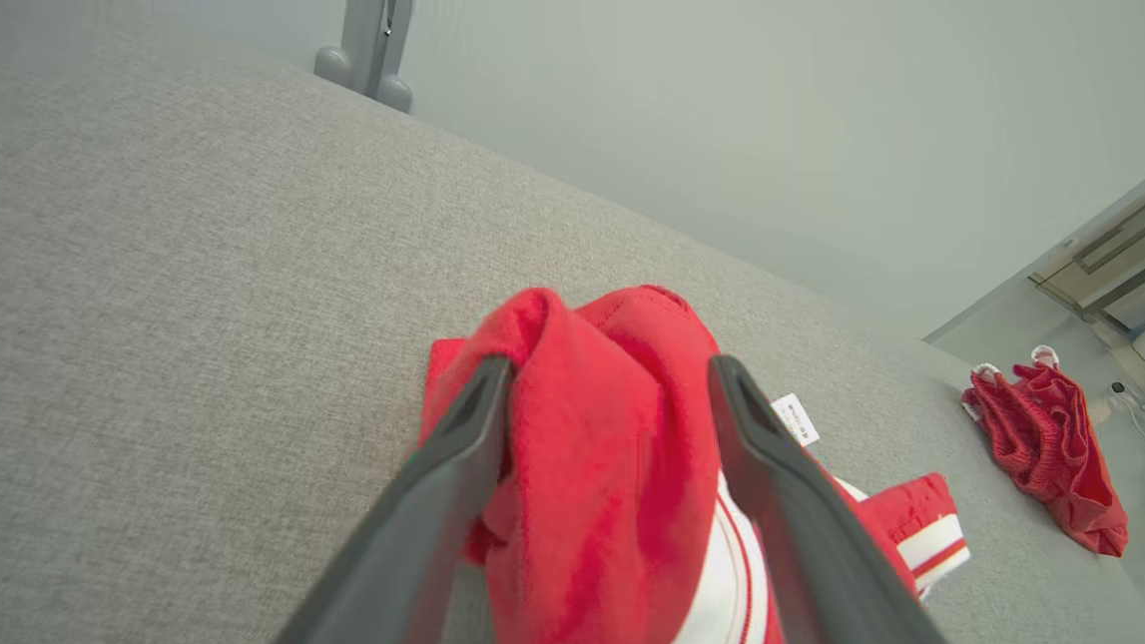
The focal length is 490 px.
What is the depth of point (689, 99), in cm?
56.0
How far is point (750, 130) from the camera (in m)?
0.584
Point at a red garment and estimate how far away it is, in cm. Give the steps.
Location: (1029, 412)
Edges: (1014, 481), (1094, 435)
Apparent span = √((1094 - 1014)² + (481 - 435)²) = 92 px
Real span ≈ 6.3 cm
Distance from the camera = focal length · real span / apparent span = 490 · 6.3 / 92 = 33.6 cm
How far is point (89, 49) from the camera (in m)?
0.215
